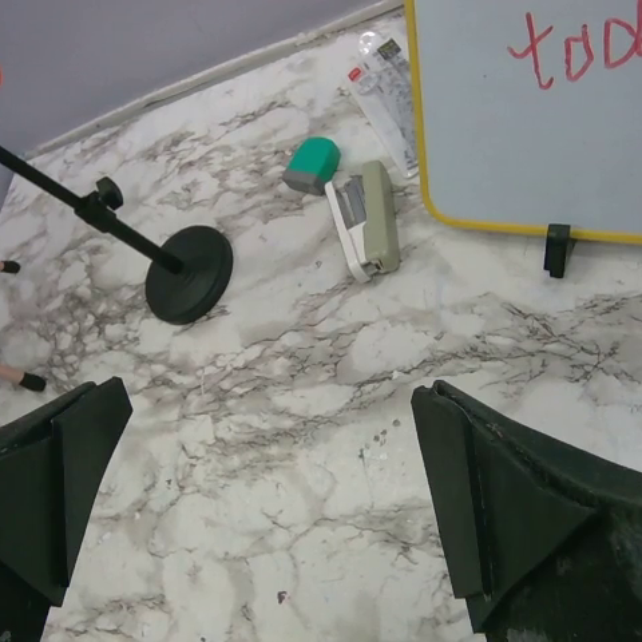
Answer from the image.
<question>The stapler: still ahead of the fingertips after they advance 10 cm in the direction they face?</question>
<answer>yes</answer>
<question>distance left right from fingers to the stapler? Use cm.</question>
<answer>7.0 cm to the right</answer>
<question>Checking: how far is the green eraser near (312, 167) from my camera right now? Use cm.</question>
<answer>49.9 cm</answer>
